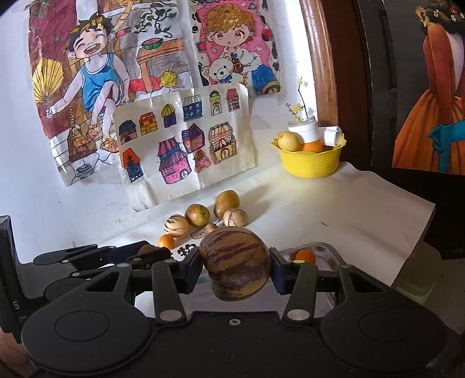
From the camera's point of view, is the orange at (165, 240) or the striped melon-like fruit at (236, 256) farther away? That would be the orange.
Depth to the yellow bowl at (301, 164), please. Around 54.4 centimetres.
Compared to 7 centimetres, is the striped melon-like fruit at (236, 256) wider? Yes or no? No.
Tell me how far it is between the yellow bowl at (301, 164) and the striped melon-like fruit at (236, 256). approx 48.0 centimetres
